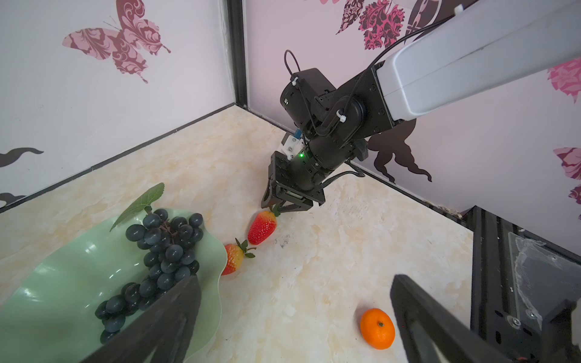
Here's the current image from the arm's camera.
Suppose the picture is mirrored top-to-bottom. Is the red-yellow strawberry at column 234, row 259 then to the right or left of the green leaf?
right
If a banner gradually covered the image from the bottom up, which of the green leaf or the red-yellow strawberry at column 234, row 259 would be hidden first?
the red-yellow strawberry
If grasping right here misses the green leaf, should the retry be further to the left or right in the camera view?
left
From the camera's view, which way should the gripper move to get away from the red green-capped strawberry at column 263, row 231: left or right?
right
